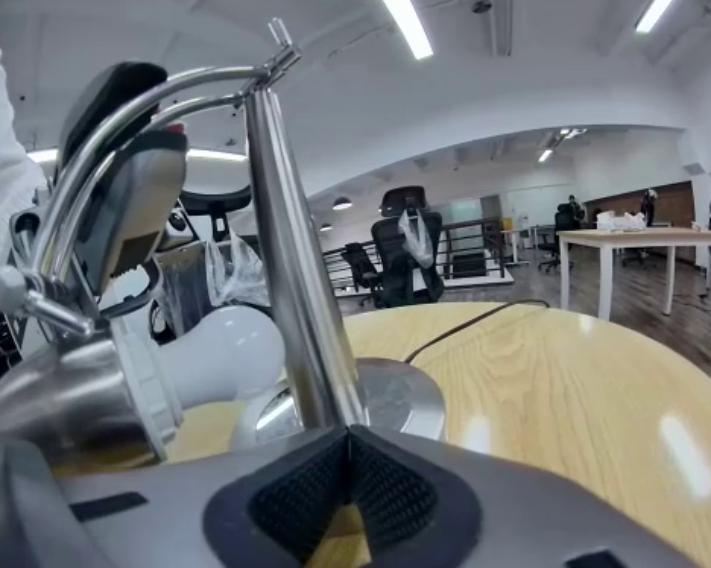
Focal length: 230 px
Q: distance camera the surface at 201,312
In metres, please. Number only.
A: 0.758
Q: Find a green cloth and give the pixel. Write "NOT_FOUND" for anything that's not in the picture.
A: NOT_FOUND
Q: In this image, which is closer: the surface at 265,418 or the surface at 450,114?
A: surface at 265,418
Q: Locate an upright pole with one point. Write "NOT_FOUND" for anything that's not in the picture.
A: 300,281
